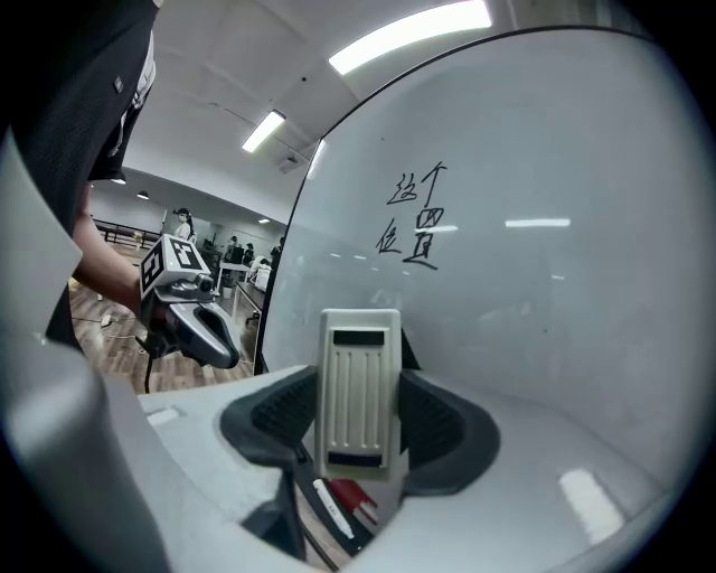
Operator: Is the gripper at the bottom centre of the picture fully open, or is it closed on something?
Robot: Closed on an object
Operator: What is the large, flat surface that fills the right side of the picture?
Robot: A whiteboard
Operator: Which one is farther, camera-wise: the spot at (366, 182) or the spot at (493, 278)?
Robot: the spot at (366, 182)
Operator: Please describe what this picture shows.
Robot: A fisheye view from a gripper shows a ribbed, light-coloured block held in front of a whiteboard bearing handwritten Chinese characters, with a person holding another gripper-like device at the left.
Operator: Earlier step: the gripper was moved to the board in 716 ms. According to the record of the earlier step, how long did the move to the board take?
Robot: 716 ms
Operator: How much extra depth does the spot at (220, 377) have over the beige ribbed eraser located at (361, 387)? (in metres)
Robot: 1.202 metres
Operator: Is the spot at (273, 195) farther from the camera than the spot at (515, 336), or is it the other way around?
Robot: the spot at (273, 195)
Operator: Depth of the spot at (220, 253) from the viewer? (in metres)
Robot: 3.554 metres
